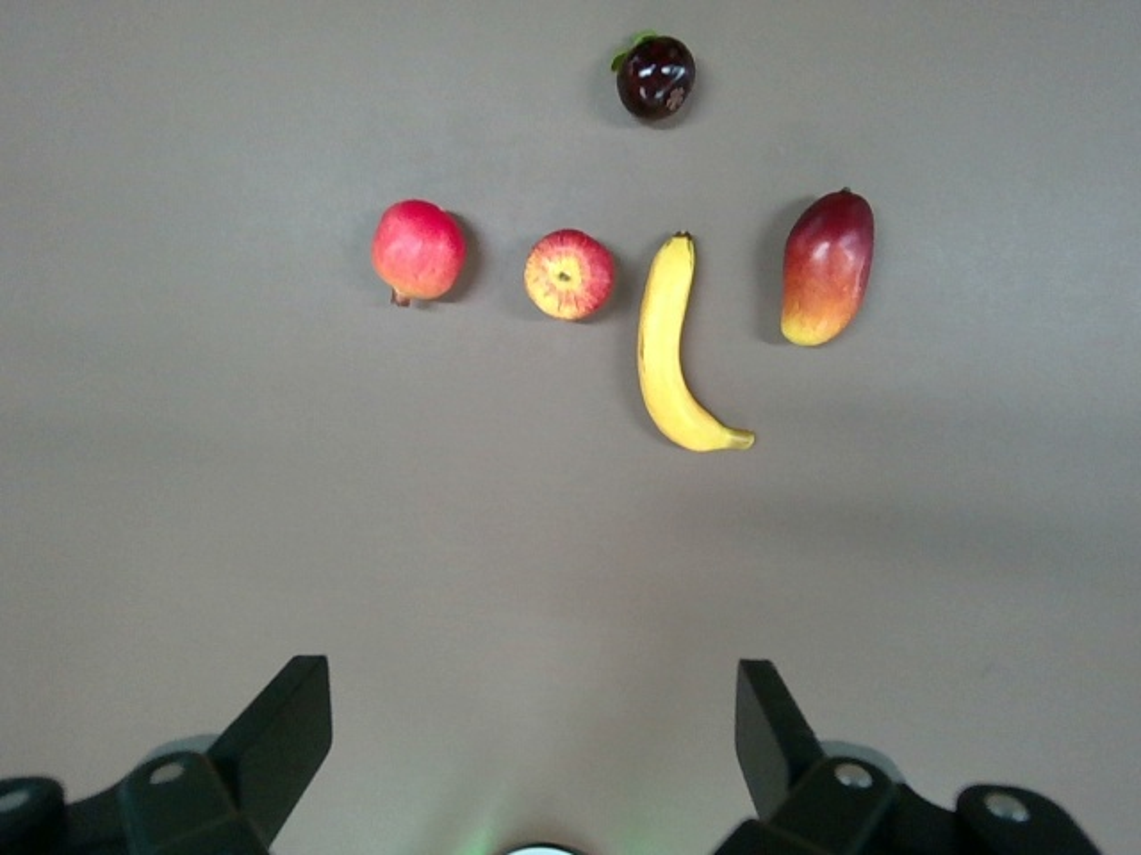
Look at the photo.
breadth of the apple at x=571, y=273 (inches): 3
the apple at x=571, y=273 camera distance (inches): 21
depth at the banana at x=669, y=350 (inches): 23
